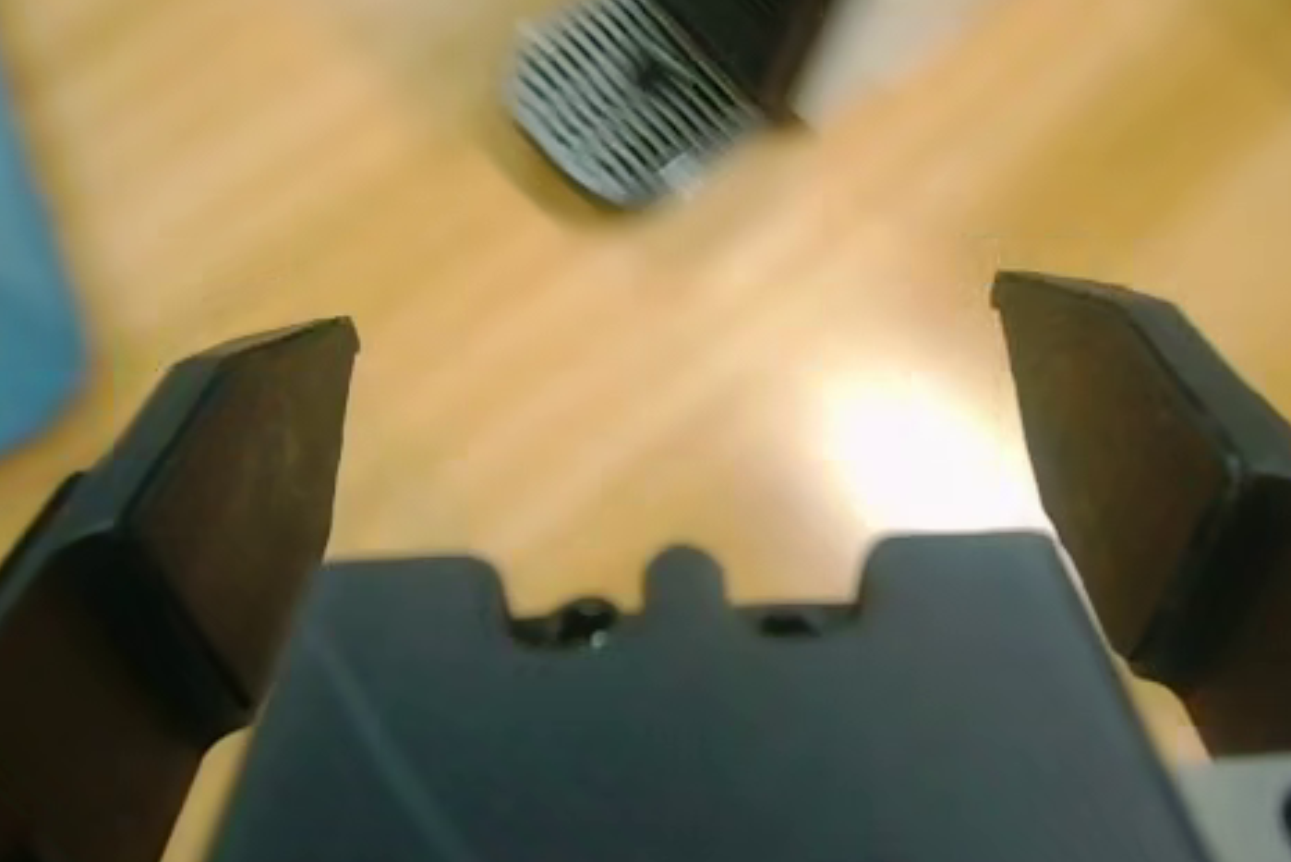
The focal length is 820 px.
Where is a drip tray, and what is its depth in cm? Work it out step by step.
Pixel: (619, 98)
Opposite edges: (545, 23), (698, 180)
Span in pixels = √((698 - 545)² + (180 - 23)²) = 219 px
Physical span ≈ 8.5 cm
Distance from the camera = focal length · physical span / span in pixels = 820 · 8.5 / 219 = 31.8 cm
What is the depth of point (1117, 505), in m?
0.091
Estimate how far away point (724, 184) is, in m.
0.335
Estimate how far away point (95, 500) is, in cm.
7.5
